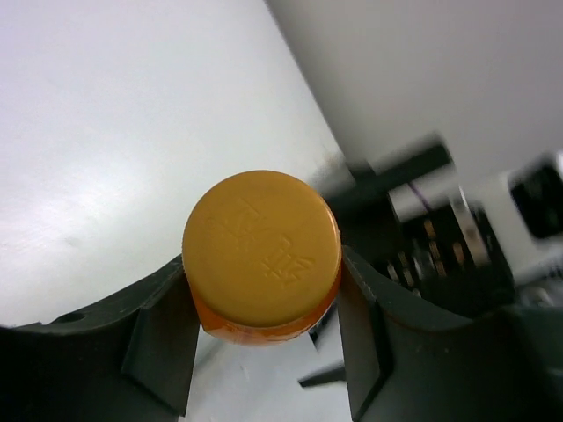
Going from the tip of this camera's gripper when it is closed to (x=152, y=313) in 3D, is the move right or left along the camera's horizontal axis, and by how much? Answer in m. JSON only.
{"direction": "left", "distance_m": 0.028}

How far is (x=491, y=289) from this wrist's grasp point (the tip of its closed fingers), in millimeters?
162

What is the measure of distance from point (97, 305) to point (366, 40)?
2.456 ft

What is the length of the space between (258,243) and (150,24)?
48.9cm

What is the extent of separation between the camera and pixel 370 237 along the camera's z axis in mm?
251

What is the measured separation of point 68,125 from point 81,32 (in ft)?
0.41

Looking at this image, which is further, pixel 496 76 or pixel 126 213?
pixel 496 76

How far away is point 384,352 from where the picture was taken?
7.3cm

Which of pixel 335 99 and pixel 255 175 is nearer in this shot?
pixel 255 175

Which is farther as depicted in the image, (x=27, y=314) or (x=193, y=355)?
(x=27, y=314)

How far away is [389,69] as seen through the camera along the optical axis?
27.38 inches

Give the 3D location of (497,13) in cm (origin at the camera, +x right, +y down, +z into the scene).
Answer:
(35.7, -33.8, 56.8)

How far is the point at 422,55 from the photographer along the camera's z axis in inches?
25.71

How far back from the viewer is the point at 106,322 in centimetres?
7.1

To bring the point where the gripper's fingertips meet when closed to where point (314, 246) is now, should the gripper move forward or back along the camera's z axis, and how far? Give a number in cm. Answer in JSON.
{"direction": "back", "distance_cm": 4.2}

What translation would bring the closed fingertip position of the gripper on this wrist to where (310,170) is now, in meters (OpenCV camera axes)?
(0.057, -0.103, 0.502)

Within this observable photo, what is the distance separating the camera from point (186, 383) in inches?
4.60

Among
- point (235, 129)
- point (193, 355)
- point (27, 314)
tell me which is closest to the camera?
point (193, 355)

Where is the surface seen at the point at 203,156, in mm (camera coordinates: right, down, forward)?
(-112, -83, 478)

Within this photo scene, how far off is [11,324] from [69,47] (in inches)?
11.69

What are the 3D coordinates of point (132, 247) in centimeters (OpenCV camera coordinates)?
(-16.7, 3.5, 37.7)

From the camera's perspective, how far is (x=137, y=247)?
1.250ft

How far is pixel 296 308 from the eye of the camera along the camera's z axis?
99mm

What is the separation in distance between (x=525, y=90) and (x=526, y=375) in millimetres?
729

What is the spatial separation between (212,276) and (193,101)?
1.449 feet

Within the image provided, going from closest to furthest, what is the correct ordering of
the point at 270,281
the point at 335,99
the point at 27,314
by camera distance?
the point at 270,281
the point at 27,314
the point at 335,99

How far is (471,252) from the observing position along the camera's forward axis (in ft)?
0.76
